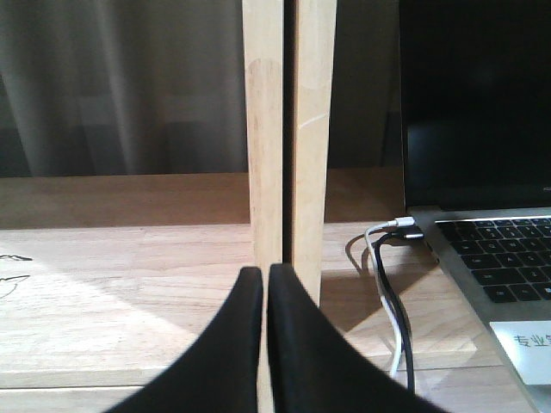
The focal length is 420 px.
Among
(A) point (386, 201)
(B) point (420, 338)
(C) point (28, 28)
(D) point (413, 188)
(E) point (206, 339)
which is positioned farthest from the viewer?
(C) point (28, 28)

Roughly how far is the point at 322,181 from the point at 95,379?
20.5 cm

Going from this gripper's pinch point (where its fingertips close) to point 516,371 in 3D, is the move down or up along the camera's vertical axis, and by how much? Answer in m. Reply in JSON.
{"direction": "down", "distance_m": 0.085}

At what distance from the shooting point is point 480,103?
0.43m

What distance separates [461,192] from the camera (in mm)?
443

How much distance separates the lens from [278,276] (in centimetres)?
10.7

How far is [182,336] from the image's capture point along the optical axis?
1.013ft

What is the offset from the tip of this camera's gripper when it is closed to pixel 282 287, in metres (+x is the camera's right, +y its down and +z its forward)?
(0.003, -0.007, -0.020)

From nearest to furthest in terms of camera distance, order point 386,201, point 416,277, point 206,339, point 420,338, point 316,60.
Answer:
1. point 206,339
2. point 316,60
3. point 420,338
4. point 416,277
5. point 386,201

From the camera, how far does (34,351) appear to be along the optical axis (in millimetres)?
299

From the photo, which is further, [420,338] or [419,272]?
[419,272]

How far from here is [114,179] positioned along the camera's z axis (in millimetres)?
538

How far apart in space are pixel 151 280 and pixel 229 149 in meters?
0.30

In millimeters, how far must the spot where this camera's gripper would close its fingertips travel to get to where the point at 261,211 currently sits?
116

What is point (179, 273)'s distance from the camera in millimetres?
372

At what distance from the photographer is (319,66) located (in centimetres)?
20.4

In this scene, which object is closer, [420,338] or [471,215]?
[420,338]

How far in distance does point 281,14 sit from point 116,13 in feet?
1.39

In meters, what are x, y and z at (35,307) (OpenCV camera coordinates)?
(-0.181, 0.093, 0.336)

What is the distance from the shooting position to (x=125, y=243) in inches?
16.24

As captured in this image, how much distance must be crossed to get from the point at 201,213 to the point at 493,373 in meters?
0.30

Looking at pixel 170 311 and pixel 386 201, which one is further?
pixel 386 201

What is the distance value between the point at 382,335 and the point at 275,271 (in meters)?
0.23

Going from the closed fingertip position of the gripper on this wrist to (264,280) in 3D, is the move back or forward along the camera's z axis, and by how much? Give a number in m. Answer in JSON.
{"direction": "forward", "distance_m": 0.078}

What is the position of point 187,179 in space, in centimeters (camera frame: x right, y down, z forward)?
(-10.0, -1.1, 53.6)

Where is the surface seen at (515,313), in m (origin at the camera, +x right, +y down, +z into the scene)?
(0.180, 0.091, 0.311)

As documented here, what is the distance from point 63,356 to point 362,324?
0.21m
